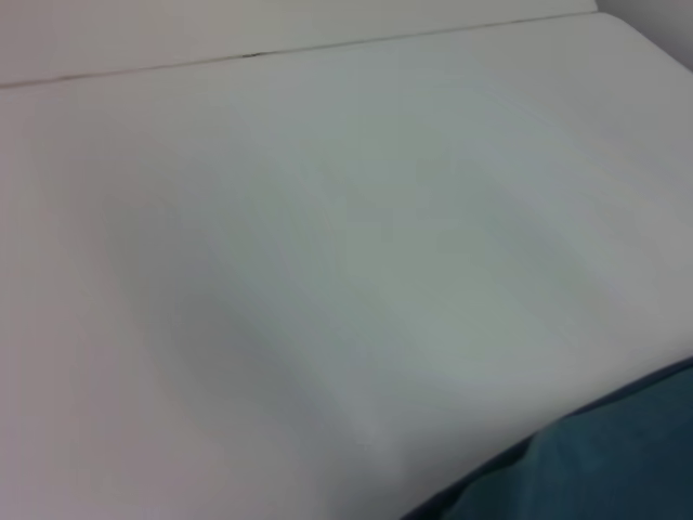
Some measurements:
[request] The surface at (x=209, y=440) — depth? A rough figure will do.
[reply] About 23 cm.
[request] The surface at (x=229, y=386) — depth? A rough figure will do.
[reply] About 24 cm.
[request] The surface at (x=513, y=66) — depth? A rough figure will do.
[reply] About 52 cm.
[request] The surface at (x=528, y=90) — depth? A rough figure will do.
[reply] About 50 cm.
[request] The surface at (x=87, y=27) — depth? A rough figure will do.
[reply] About 36 cm.
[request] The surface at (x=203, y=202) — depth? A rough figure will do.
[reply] About 30 cm.
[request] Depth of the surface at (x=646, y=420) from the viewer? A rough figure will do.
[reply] About 29 cm.
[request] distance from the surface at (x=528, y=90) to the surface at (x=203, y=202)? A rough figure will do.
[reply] About 30 cm.
